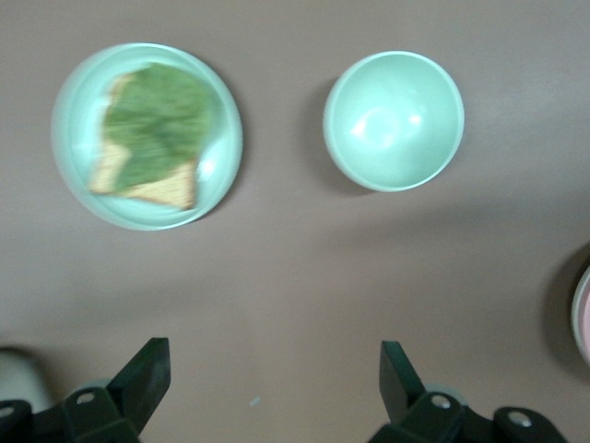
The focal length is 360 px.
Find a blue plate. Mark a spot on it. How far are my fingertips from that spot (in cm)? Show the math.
Where the fingertips would meet: at (275, 360), depth: about 16.4 cm
Blue plate: at (83, 99), depth: about 39.2 cm
Forward = object depth - fingertip depth = 39.2 - 16.4 = 22.8 cm
Right of the fingertips: about -22.7 cm
Down from the fingertips: about -20.2 cm
Straight-line distance = sqrt(forward^2 + right^2 + down^2) = sqrt(22.8^2 + (-22.7)^2 + (-20.2)^2) = 38.0 cm
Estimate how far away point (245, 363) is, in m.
0.45
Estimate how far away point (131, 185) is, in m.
0.39
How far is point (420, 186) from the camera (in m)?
0.41
